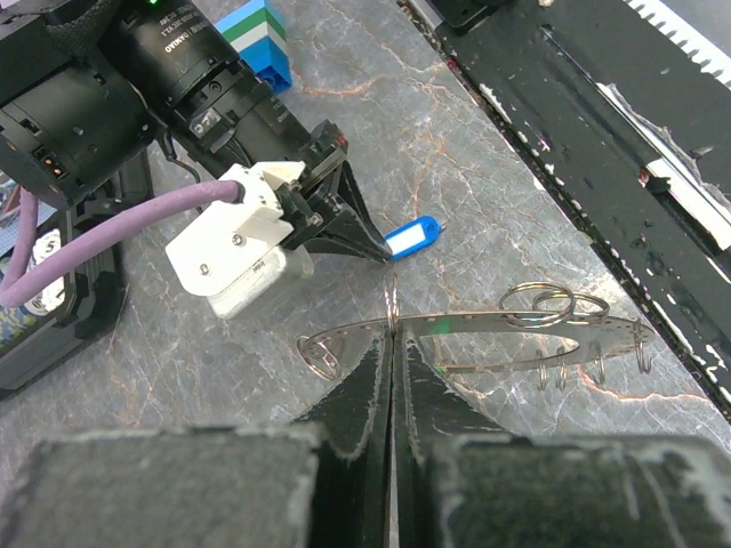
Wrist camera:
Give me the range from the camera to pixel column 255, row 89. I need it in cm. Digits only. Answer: 25.9
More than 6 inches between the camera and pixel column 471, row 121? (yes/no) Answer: yes
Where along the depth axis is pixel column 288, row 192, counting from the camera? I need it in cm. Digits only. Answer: 22.5
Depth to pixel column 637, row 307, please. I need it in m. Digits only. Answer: 0.279
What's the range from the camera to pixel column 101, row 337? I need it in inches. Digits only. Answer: 19.7
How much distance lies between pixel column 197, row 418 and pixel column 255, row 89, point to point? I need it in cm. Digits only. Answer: 27.8
